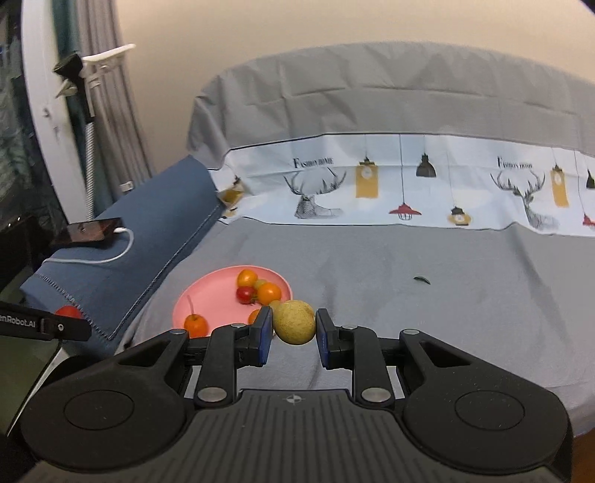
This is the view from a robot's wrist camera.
[request] What distance is pixel x=369, y=261 from the camera at?
[reply] 20.3 inches.
[request] need distance the dull yellow fruit near x=294, y=321 to pixel x=185, y=135
[reply] 43.4 inches.
[request] How far into the scene is the dull yellow fruit near x=294, y=321, counting from the camera?
[reply] 5.1 inches.
[request] Distance of pixel x=185, y=135 from the lens?
[reply] 39.6 inches.
[request] How far from the camera would you say pixel x=311, y=210 is?
[reply] 27.7 inches.
[request] What's the depth of pixel x=213, y=121 in this frame?
[reply] 28.8 inches.
